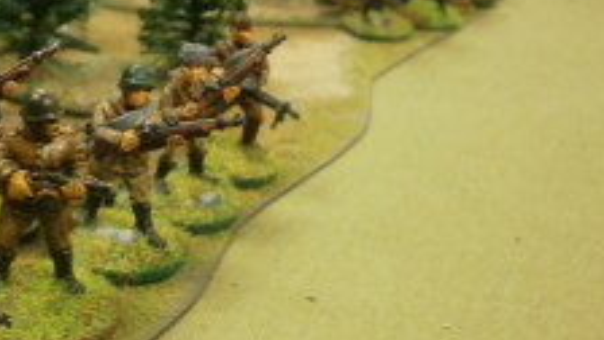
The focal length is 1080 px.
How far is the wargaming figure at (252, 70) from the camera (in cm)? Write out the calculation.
Endpoints: (234, 15), (255, 143)
Physical size: about 2.8 cm
Apparent size = sqrt((255 - 234)^2 + (143 - 15)^2) = 130 px
Depth = focal length * physical size / apparent size = 1080 * 2.8 / 130 = 23.3 cm
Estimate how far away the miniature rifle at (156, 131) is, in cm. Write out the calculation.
Endpoints: (89, 137), (240, 120)
Physical size: about 2.8 cm
Apparent size = sqrt((240 - 89)^2 + (137 - 120)^2) = 152 px
Depth = focal length * physical size / apparent size = 1080 * 2.8 / 152 = 19.9 cm
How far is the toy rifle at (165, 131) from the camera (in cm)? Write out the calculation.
Endpoints: (89, 137), (240, 120)
Physical size: about 2.8 cm
Apparent size = sqrt((240 - 89)^2 + (137 - 120)^2) = 152 px
Depth = focal length * physical size / apparent size = 1080 * 2.8 / 152 = 19.9 cm
